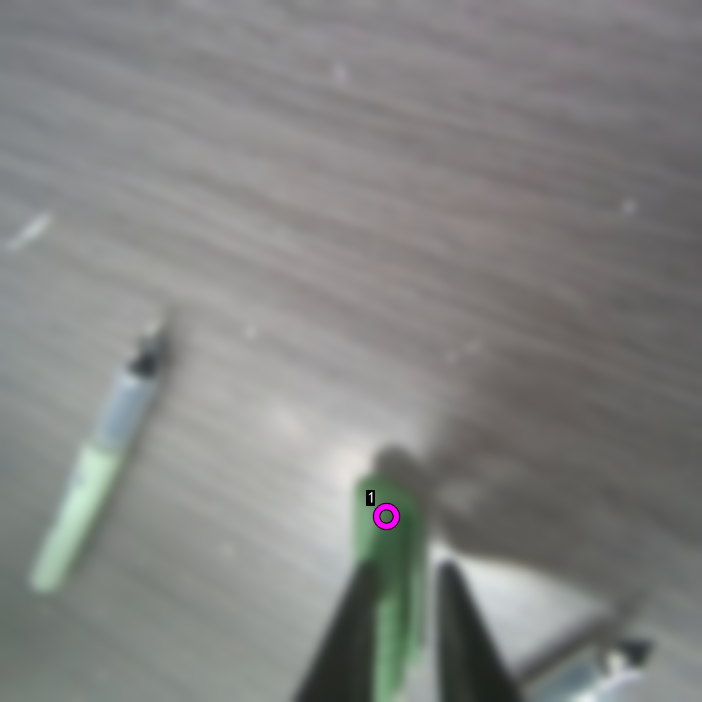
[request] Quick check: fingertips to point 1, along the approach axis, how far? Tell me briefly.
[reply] Point 1 is 9 mm ahead.
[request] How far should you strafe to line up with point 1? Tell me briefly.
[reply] Estimate: 5 mm to the left.
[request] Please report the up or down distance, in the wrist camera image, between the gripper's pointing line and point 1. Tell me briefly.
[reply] Estimate: 9 mm up.
